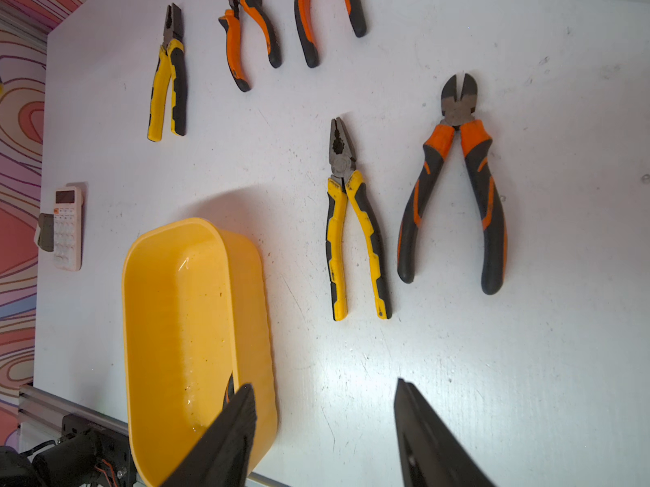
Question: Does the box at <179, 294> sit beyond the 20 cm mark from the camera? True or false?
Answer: True.

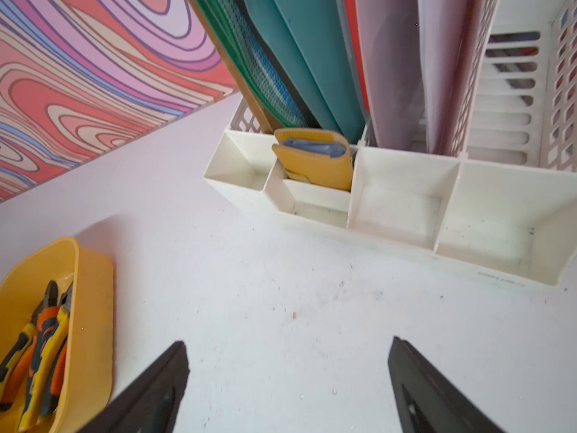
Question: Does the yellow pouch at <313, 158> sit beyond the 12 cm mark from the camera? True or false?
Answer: True.

